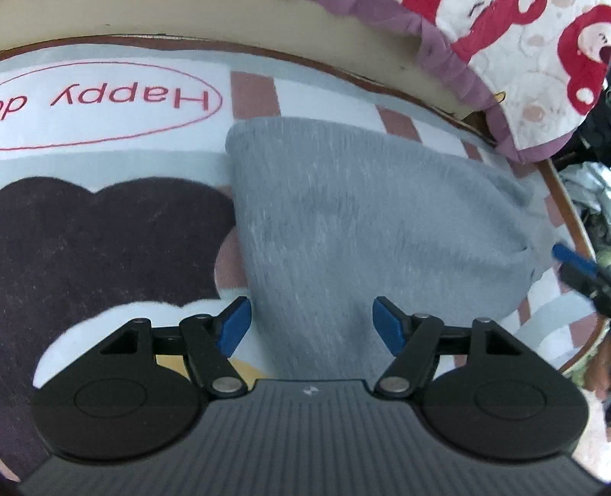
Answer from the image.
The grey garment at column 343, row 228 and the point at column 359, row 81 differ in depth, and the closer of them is the grey garment at column 343, row 228.
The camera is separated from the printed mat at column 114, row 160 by 6.4 in.
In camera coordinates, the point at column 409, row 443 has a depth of 1.8 in.
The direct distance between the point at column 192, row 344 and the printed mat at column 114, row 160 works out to 6.2 in.
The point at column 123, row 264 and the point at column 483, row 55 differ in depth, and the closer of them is the point at column 123, row 264.
